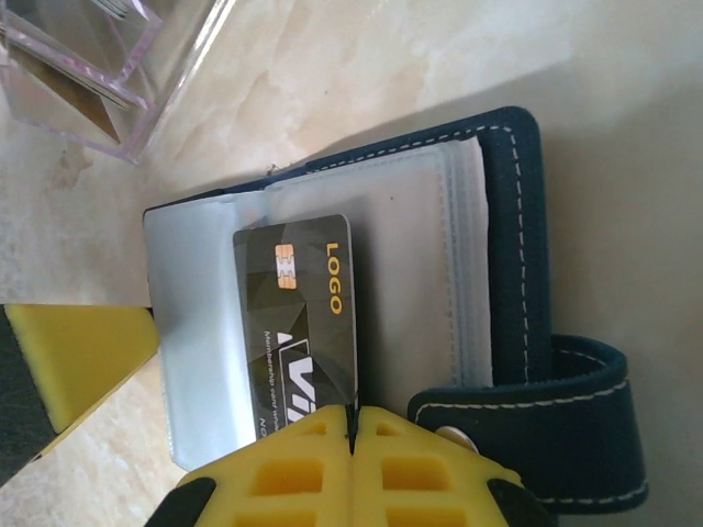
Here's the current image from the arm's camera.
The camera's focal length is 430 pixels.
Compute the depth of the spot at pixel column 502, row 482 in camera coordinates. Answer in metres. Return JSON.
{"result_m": 0.062}

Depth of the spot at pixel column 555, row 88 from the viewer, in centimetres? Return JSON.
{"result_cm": 8.0}

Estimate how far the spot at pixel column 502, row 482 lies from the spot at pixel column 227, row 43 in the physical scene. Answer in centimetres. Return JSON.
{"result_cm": 14.3}

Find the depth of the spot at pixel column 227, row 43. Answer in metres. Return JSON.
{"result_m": 0.139}

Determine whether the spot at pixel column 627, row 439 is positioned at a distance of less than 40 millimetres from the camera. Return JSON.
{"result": false}

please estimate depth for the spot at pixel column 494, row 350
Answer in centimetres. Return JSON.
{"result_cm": 7.8}

